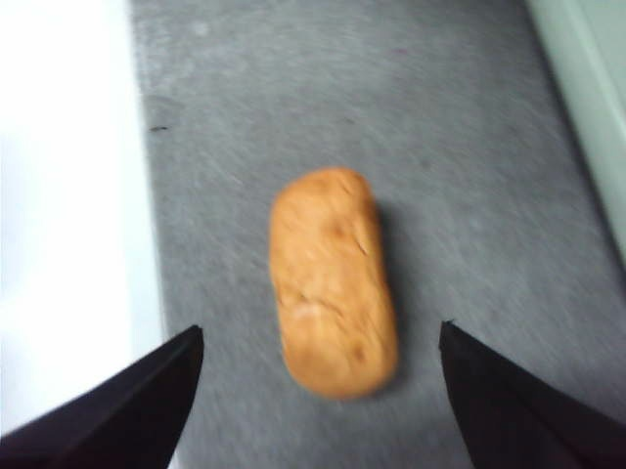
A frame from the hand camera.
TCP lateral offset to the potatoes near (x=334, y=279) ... right 4 mm
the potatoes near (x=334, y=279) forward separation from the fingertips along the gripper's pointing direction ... 46 mm
